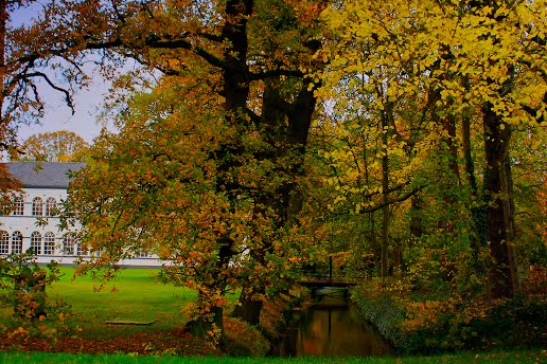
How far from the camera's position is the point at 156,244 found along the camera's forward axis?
11.4 metres

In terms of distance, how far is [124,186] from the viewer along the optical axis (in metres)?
11.6

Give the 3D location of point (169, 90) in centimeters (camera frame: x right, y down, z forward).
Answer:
(-291, -257, 1802)

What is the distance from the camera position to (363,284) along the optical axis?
24698 millimetres

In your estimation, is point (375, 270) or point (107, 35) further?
point (375, 270)

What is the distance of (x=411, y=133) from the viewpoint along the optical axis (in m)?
19.9

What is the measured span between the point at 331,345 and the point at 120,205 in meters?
9.52

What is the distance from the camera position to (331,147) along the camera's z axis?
50.5 ft

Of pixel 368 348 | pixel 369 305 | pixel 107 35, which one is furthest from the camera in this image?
pixel 369 305

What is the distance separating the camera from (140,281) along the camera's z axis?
111ft

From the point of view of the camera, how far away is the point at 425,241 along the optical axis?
57.7ft

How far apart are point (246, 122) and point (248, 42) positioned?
3123mm

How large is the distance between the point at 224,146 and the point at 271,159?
1360 millimetres

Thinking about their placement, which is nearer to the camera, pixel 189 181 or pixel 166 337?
pixel 189 181

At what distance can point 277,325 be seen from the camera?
1835 centimetres

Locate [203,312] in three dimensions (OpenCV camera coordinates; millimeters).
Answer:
(-1316, 2463, 11977)

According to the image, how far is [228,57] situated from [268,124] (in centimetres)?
172

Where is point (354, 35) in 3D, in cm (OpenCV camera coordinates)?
(161, -290, 1254)

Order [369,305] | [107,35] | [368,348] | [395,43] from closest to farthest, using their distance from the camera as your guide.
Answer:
[395,43] < [107,35] < [368,348] < [369,305]

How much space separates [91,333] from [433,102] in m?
10.9

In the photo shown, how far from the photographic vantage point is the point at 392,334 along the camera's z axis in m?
17.4

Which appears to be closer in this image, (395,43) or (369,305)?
(395,43)

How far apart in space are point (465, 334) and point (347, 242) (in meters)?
10.3
